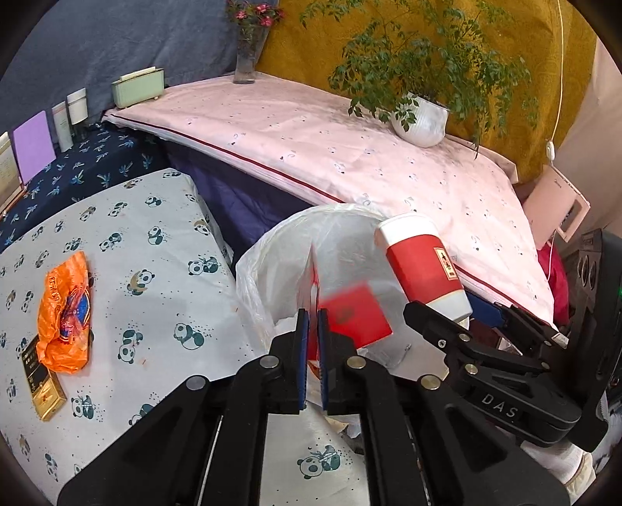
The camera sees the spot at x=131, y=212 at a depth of 27.6 cm.
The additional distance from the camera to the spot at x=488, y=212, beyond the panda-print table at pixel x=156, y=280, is 18.9 cm.
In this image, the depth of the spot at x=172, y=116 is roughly 42.5 cm.
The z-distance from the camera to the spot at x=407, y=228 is 16.3 cm.
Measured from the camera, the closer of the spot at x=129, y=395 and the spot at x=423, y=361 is the spot at x=129, y=395.
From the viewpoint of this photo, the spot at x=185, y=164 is 64.9 cm away.
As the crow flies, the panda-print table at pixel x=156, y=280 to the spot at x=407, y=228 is 25.0 cm.
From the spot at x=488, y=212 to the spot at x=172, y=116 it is 74.6 cm.
